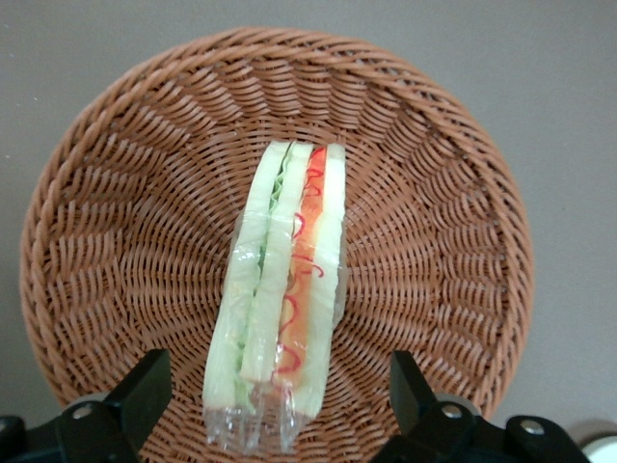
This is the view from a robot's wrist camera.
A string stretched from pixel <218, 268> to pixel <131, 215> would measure 6.7 cm.
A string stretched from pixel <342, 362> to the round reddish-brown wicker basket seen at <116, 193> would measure 18.7 cm.
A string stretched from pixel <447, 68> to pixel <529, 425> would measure 22.5 cm.
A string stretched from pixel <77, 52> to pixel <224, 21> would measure 9.8 cm.
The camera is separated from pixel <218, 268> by 25.5 cm.
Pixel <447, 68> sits 24.9 cm from the camera.
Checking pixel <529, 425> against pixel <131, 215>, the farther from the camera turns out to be pixel <131, 215>.
